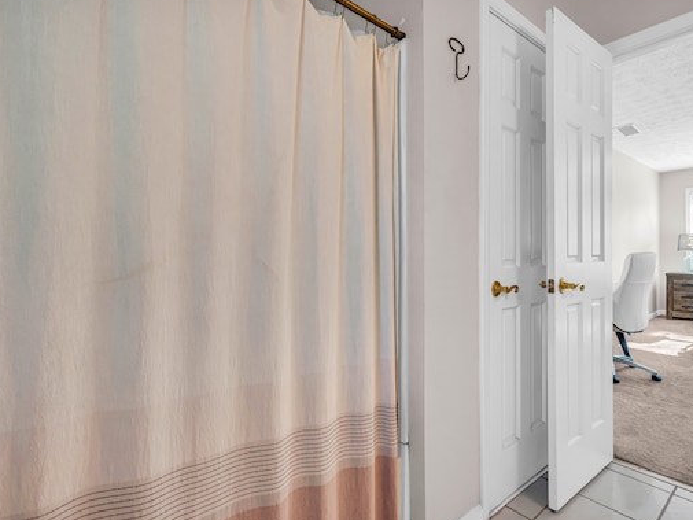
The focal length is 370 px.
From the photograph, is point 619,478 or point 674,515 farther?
point 619,478

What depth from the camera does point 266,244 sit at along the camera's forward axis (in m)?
1.04

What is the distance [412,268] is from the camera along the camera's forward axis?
1.32m

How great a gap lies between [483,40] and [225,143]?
1.15 m

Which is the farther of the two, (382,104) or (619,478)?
(619,478)

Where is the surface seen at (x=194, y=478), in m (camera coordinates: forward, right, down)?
(0.92, -0.37, 0.54)

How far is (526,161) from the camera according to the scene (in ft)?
5.63

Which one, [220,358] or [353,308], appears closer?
[220,358]

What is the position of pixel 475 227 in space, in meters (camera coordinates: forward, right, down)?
(1.46, 0.52, -0.13)

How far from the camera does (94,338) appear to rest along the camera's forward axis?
0.82 m

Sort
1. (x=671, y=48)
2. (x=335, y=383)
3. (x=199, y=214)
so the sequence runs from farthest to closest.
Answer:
(x=671, y=48)
(x=335, y=383)
(x=199, y=214)

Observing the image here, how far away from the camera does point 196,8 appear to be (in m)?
0.96

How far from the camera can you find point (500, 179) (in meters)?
1.58

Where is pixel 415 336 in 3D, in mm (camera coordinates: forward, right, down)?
(1312, 249, 277)

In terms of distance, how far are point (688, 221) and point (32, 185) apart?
330 inches

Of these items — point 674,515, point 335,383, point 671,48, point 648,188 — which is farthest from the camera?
point 648,188

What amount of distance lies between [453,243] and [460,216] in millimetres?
115

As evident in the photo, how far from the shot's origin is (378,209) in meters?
1.28

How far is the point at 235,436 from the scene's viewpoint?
981 millimetres

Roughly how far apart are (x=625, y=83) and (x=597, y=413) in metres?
3.23

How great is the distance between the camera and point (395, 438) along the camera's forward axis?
1275 mm

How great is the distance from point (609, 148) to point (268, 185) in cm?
176

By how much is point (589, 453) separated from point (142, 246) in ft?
6.67
